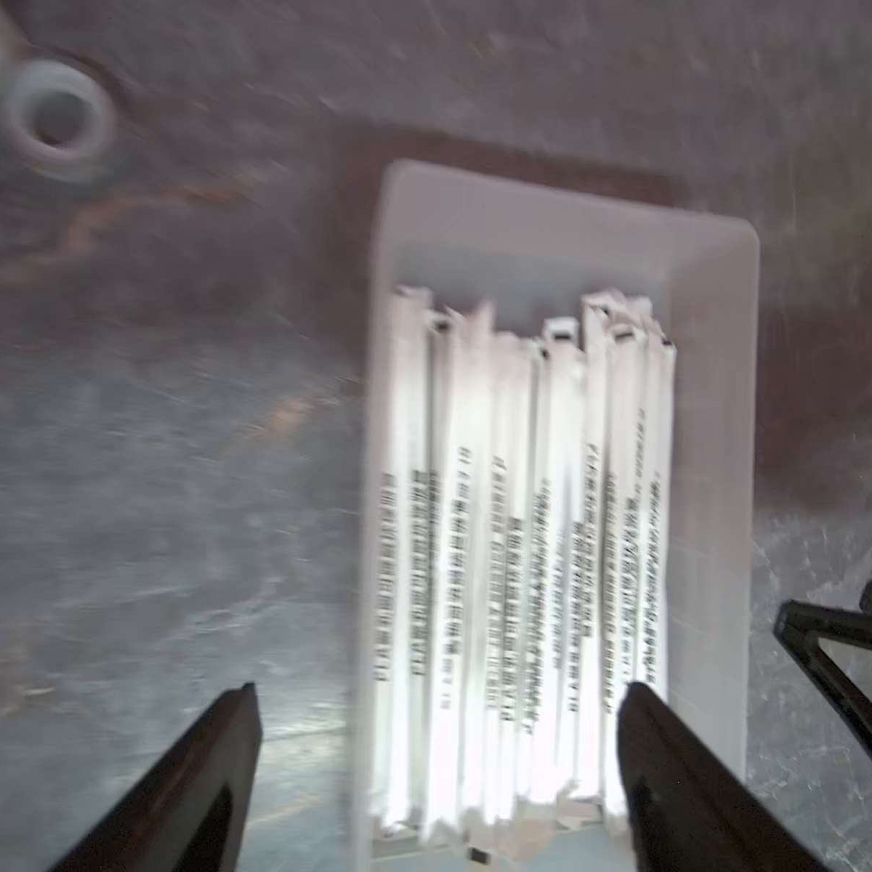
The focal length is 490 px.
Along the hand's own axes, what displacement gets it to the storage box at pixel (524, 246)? right: 4.5 cm, up: 5.5 cm, forward: 19.6 cm
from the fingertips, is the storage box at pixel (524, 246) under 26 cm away yes
